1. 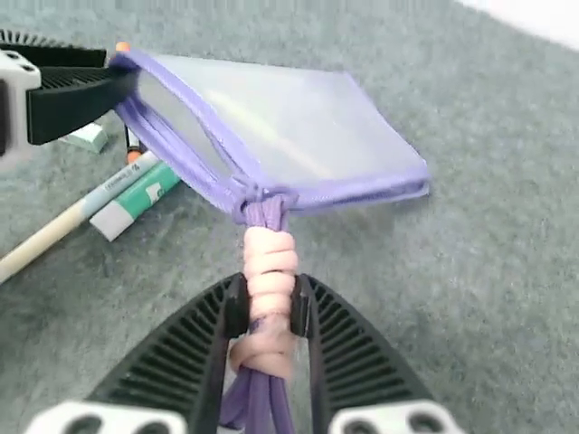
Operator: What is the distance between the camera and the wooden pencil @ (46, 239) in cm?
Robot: 26.8 cm
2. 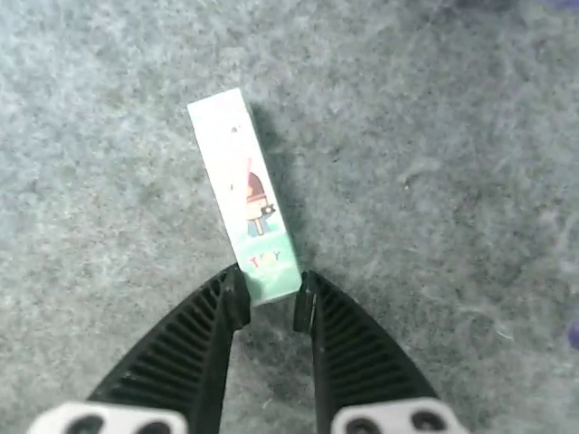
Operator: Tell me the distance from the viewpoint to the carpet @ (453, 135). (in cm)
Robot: 13.0 cm
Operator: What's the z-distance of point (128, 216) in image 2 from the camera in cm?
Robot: 12.5 cm
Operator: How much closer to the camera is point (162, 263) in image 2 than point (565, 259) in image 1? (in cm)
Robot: 19.3 cm
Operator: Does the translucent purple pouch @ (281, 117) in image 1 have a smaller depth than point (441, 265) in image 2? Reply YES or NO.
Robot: NO
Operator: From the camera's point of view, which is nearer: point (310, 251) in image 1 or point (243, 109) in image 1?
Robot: Point (243, 109) in image 1
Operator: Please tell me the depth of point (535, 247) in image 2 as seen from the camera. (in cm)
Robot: 13.1 cm
